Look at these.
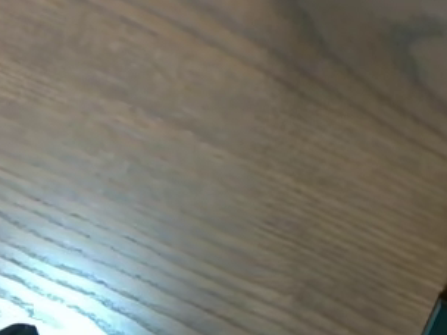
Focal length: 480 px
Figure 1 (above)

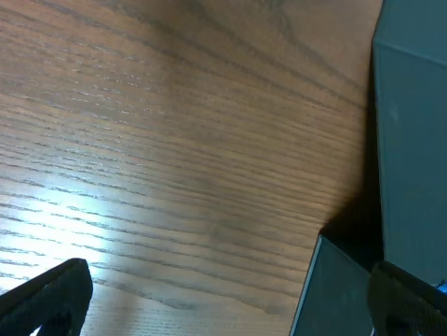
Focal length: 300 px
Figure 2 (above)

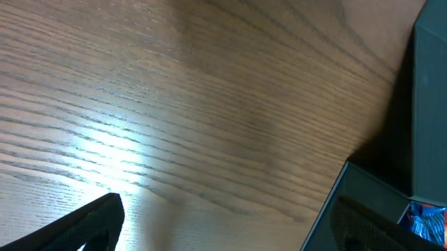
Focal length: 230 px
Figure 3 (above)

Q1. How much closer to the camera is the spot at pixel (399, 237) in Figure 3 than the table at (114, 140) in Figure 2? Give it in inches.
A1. 5.9 inches

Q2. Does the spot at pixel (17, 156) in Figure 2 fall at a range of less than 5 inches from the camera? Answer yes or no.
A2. No

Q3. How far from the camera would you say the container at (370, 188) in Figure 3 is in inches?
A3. 9.5 inches

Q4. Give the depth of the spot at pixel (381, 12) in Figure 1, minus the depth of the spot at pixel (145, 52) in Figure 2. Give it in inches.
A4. 4.1 inches

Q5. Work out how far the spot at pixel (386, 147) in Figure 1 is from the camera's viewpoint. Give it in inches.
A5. 12.1 inches

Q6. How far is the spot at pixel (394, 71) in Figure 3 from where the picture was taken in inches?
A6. 10.0 inches

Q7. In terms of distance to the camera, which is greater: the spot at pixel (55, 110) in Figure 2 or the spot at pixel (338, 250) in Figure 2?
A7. The spot at pixel (338, 250) in Figure 2

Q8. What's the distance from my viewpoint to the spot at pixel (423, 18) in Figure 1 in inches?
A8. 12.1 inches

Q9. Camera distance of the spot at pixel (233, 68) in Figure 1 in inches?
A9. 11.9 inches

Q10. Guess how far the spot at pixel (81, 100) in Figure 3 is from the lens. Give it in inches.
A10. 7.6 inches

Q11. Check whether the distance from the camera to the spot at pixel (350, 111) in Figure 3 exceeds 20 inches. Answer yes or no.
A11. No

